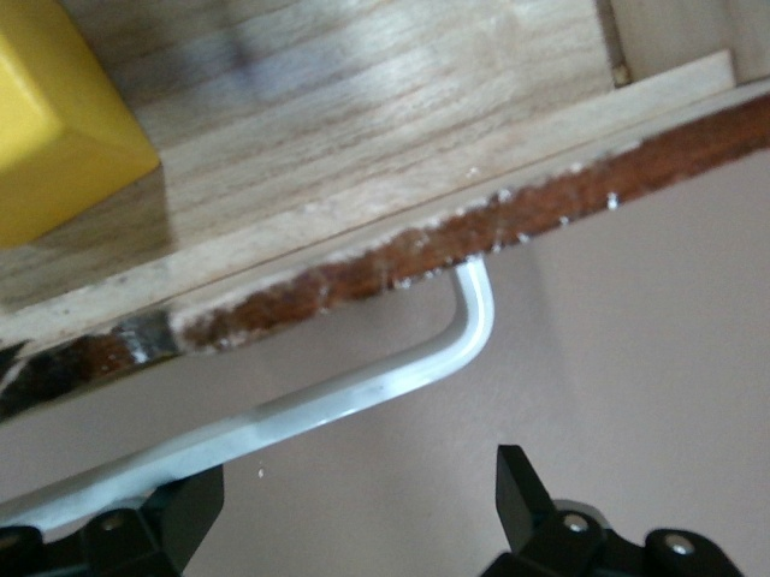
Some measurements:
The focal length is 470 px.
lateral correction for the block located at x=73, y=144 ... Left.
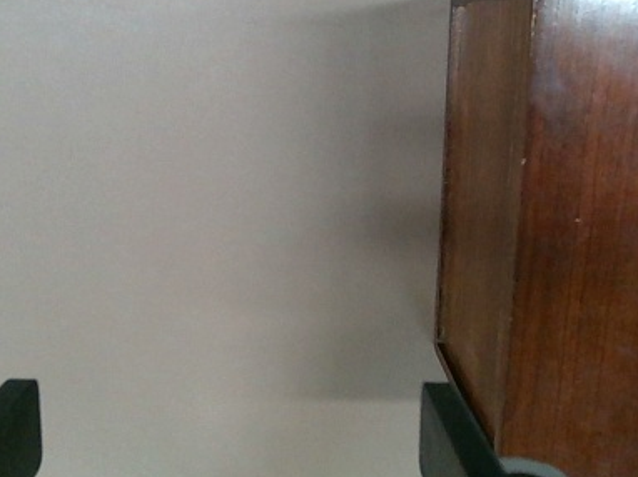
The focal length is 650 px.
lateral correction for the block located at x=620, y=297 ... Right.
